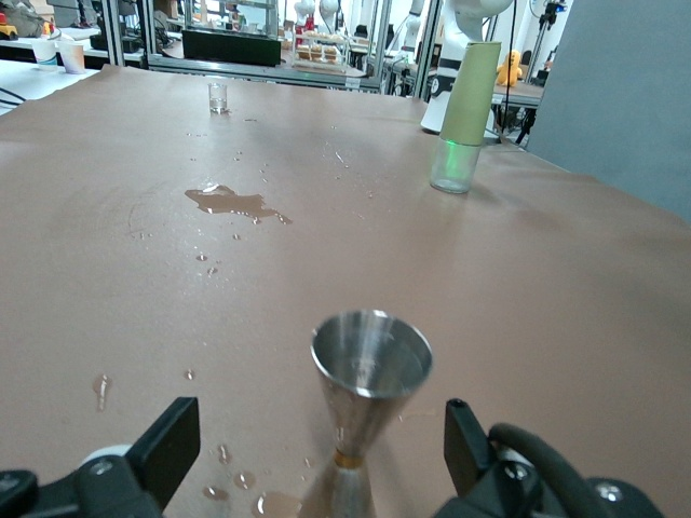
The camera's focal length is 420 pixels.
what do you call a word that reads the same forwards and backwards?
it's called a palindrome.

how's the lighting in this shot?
bright and fairly even

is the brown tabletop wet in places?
yes, there are drops and a small puddle on it.

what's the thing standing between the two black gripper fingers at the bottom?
a shiny metal double-ended jigger

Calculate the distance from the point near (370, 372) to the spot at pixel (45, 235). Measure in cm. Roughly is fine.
42 cm

